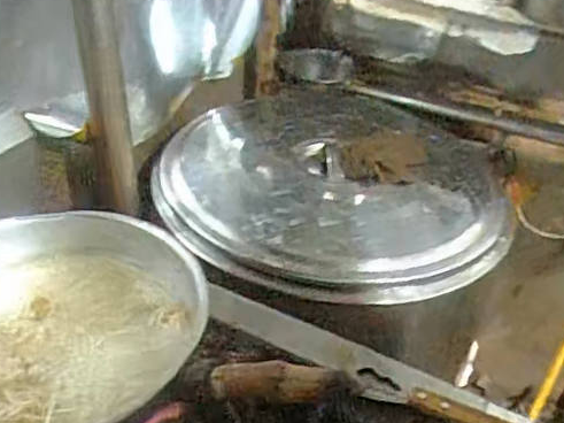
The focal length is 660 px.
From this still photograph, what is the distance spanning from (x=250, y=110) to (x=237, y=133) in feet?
0.235

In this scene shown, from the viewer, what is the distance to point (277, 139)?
1043mm

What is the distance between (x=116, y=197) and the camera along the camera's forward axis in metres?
0.982

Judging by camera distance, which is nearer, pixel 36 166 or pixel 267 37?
pixel 36 166

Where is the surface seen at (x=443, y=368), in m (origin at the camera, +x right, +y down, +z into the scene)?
(0.371, 0.359, 1.520)

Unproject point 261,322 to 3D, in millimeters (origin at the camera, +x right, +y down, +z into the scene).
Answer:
(-24, 128, 764)

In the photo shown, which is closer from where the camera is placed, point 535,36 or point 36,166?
point 36,166

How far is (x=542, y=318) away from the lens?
1542 mm

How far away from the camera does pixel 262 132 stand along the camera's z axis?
107.5 centimetres

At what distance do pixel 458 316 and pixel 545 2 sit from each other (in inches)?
28.05

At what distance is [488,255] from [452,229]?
60 millimetres

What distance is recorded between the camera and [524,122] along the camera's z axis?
3.993 feet

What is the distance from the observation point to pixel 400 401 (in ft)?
2.195

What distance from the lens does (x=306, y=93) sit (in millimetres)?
1162

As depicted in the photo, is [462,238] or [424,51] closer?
[462,238]

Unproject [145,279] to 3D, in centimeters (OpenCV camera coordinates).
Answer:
(-15.1, 7.6, 72.7)

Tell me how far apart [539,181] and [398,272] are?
22.51 inches

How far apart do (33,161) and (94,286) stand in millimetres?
239

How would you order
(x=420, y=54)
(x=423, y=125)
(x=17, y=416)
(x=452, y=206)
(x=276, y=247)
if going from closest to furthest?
(x=17, y=416), (x=276, y=247), (x=452, y=206), (x=423, y=125), (x=420, y=54)

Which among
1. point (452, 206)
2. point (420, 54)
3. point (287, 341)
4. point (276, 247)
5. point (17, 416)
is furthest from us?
point (420, 54)

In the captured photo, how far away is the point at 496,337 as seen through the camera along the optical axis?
5.019ft

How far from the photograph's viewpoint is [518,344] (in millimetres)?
1554

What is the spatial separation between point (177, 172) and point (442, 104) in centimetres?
56.1
